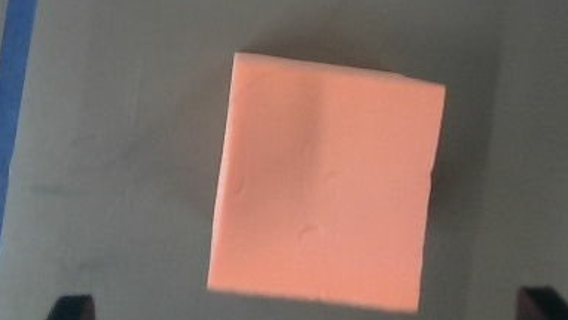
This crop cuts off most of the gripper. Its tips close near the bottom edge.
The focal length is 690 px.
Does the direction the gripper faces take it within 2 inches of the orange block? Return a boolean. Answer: true
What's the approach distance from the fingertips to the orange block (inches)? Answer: about 1.1 inches
